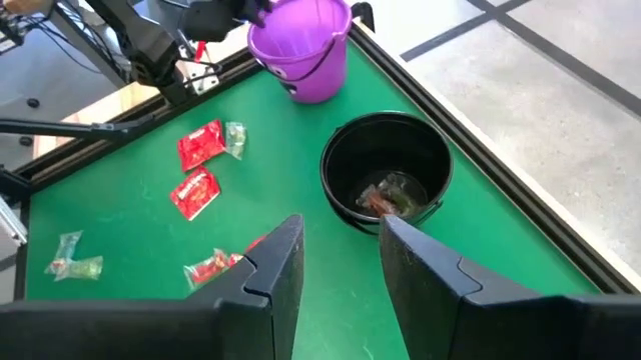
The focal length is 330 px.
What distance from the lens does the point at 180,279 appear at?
479 millimetres

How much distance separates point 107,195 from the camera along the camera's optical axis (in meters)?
0.597

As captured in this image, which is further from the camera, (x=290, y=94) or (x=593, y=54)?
(x=593, y=54)

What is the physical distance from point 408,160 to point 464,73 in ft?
4.522

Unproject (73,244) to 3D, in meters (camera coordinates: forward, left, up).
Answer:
(0.551, 0.419, -0.114)

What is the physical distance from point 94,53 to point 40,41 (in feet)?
7.151

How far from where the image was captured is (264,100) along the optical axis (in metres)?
0.628

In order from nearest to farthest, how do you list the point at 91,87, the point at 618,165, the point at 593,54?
the point at 618,165 → the point at 593,54 → the point at 91,87

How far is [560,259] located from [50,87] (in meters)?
3.328

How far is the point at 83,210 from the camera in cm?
59.2

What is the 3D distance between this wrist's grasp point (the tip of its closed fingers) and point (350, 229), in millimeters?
356

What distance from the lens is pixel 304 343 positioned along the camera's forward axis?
399 mm

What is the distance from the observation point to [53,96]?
2.468 meters

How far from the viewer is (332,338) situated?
39.4 cm

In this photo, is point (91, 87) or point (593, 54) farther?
point (91, 87)

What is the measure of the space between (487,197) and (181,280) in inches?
17.61

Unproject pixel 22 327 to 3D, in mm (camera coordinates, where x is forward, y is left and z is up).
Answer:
(34, 32, -16)

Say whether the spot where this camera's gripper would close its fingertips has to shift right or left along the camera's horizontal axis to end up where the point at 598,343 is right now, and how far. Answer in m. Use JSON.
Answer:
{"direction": "right", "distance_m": 0.021}

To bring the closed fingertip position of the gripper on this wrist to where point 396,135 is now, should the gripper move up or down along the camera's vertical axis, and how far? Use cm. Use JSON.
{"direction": "up", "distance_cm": 7.3}

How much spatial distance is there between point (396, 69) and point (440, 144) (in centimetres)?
25.5

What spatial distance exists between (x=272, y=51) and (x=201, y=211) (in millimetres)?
303

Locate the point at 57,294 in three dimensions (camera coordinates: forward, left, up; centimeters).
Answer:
(51.3, 41.5, -18.6)

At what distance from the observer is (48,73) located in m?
2.649

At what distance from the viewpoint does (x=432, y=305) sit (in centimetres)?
7.0

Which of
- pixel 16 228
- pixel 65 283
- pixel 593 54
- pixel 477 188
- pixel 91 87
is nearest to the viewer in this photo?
pixel 477 188

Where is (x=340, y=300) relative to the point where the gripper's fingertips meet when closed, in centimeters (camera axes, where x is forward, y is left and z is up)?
(30.6, -1.6, -13.8)

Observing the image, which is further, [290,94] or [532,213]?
[290,94]
